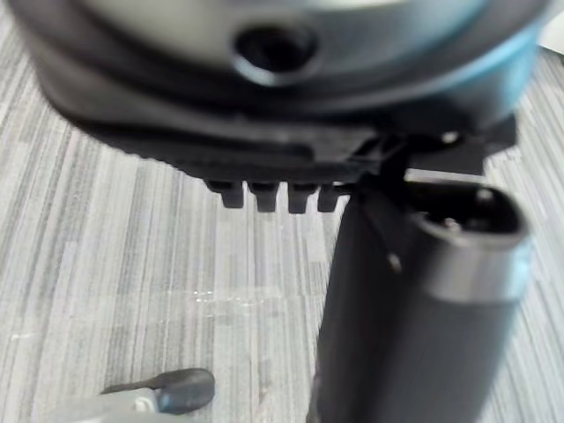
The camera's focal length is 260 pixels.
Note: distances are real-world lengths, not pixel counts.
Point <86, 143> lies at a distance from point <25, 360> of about 47.2 centimetres.
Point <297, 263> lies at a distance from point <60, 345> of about 49.6 centimetres.
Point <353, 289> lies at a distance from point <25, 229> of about 74.6 centimetres.
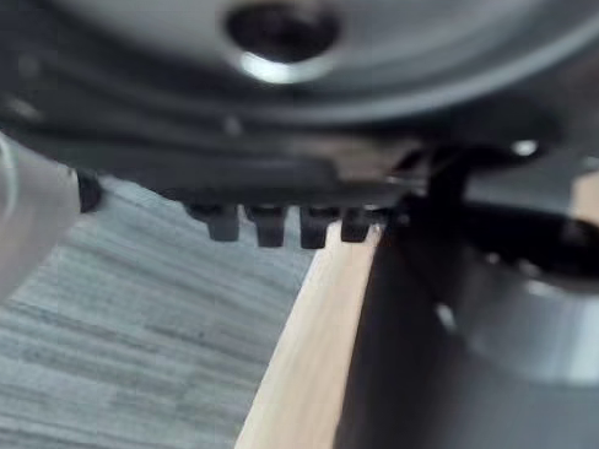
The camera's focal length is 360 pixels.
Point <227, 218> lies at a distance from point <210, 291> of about 51.4 centimetres.
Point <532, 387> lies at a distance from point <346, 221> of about 7.2 centimetres.
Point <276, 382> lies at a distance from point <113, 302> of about 31.3 centimetres.
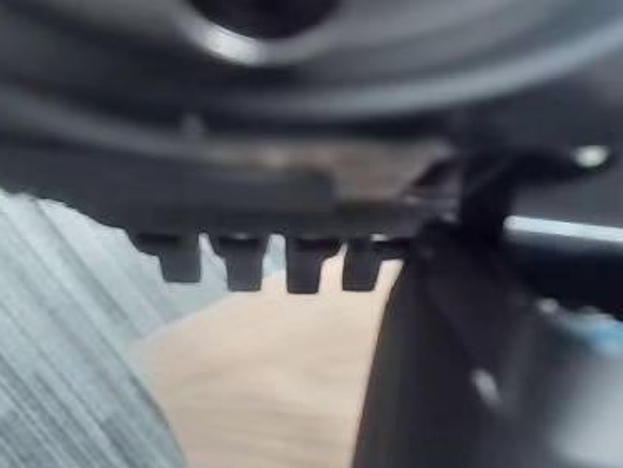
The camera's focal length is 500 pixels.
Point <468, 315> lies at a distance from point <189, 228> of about 4.4 centimetres.
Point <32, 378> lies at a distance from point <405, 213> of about 59.5 centimetres.
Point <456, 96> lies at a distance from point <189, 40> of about 2.6 centimetres.
